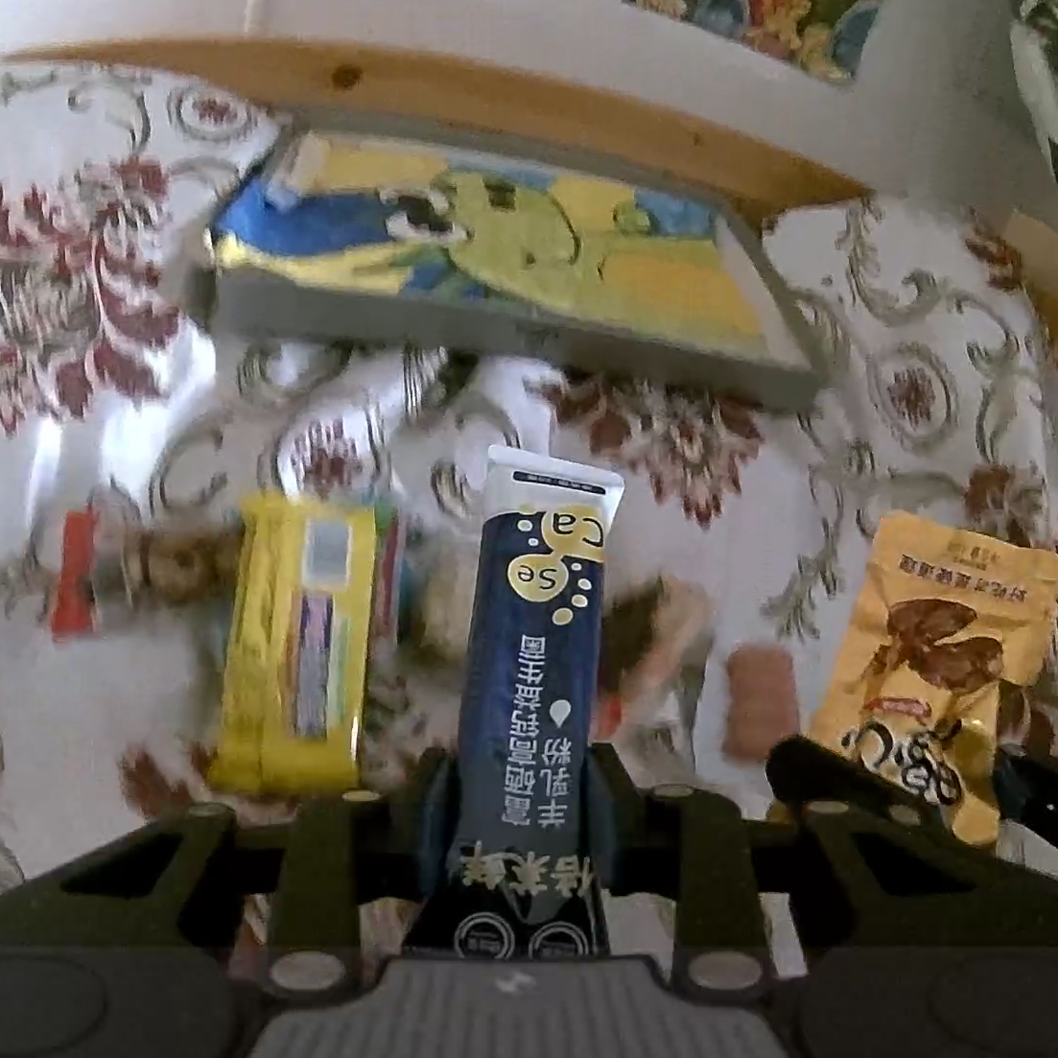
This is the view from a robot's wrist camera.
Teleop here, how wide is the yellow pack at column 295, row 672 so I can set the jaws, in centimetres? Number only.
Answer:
5.0
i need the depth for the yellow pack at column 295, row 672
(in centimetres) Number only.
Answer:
24.1
